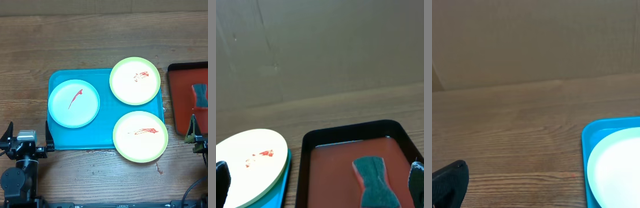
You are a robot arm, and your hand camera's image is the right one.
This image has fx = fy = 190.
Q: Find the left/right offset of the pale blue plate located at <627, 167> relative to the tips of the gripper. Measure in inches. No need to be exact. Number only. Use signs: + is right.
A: 4
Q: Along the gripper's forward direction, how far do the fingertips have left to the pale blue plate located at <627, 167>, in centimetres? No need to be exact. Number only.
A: 14
